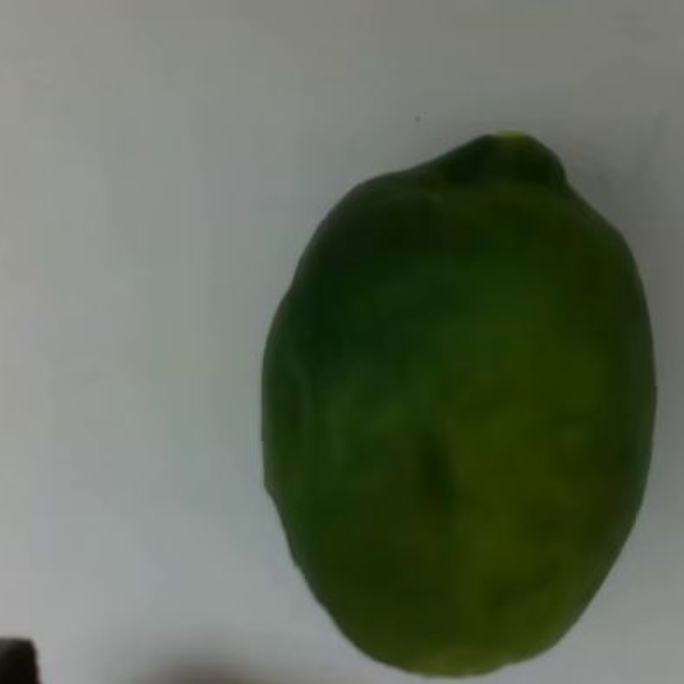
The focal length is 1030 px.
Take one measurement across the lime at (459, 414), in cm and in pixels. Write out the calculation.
True size ≈ 9.2 cm
Opposite edges: (459, 147), (459, 676)
Size in pixels = 676 - 147 = 529 px
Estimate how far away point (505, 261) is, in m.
0.17
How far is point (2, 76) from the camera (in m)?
0.21
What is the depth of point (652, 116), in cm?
21.0
